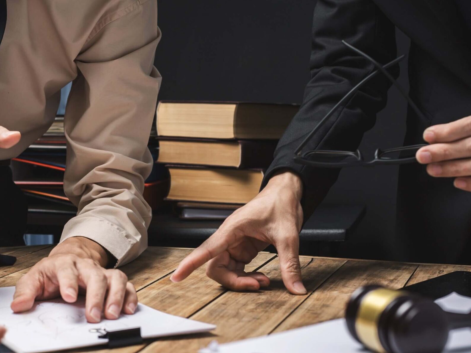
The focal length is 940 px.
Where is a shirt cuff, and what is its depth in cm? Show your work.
Location: (104, 237)
Edges: (68, 221), (141, 252)
Size in the image = sqrt((141 - 68)**2 + (252 - 221)**2) = 79 px
Real size ~ 9.4 cm
Distance = focal length * real size / size in the image = 940 * 9.4 / 79 = 111.8 cm
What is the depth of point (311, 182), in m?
1.085
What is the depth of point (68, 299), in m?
0.868
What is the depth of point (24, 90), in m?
1.249
